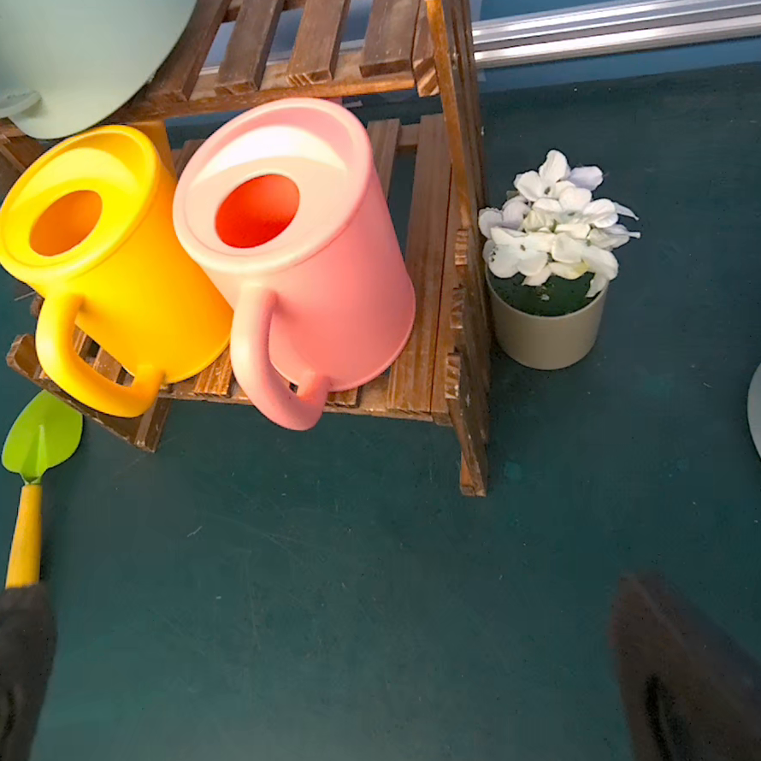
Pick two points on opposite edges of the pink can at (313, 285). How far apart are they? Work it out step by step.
Physical size ≈ 14.3 cm
Opposite edges: (243, 113), (355, 386)
Size in pixels = sqrt((355 - 243)^2 + (386 - 113)^2) = 295 px
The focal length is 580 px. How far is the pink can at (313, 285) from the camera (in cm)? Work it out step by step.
Distance = focal length * physical size / size in pixels = 580 * 14.3 / 295 = 28.1 cm
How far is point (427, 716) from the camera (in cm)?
36.3
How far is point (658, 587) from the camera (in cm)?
8.3
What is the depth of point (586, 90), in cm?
58.9
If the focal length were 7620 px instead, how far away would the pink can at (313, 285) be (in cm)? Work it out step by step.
Distance = focal length * physical size / size in pixels = 7620 * 14.3 / 295 = 369.4 cm
